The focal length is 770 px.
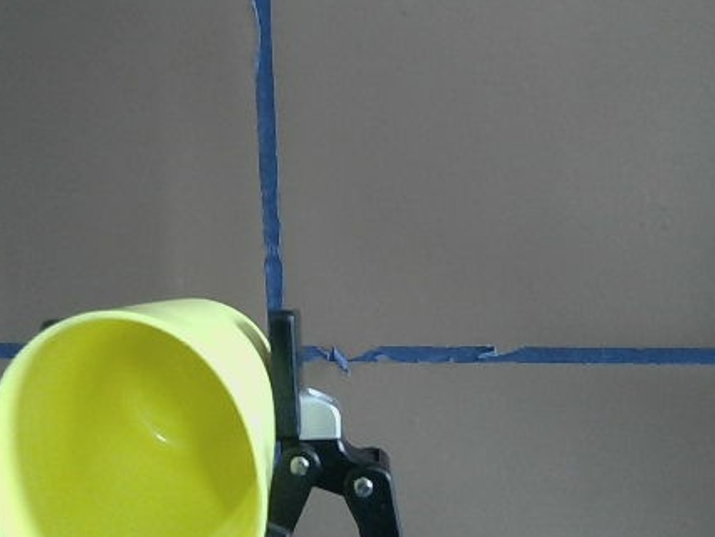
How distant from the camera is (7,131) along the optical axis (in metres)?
0.42

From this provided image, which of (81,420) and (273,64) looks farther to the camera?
(273,64)

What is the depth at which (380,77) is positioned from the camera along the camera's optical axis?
16.11 inches

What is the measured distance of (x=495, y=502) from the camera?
0.47 meters

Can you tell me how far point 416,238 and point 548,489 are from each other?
172mm

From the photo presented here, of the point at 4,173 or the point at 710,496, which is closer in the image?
the point at 4,173

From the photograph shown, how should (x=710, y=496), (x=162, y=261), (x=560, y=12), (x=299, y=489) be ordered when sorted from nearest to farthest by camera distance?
(x=299, y=489)
(x=560, y=12)
(x=162, y=261)
(x=710, y=496)

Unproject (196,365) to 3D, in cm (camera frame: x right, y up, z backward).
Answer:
(-5.2, -3.1, -24.7)

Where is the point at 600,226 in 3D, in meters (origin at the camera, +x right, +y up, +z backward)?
(0.132, 0.023, -0.426)

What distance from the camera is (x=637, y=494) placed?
1.523ft

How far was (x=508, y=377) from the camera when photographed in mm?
448

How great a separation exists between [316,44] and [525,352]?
0.21 metres

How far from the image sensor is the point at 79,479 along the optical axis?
0.721 ft

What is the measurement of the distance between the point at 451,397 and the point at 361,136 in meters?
0.16

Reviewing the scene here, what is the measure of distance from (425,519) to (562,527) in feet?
0.27

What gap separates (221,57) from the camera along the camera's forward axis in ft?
1.34

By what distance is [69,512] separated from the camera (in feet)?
0.70

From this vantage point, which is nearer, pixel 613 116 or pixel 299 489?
pixel 299 489

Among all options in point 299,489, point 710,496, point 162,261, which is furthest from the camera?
point 710,496

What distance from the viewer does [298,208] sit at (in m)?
0.43

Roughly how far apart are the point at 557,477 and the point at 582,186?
0.17 metres

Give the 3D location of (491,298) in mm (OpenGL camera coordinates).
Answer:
(75, -17, -437)

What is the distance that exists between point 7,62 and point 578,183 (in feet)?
1.04
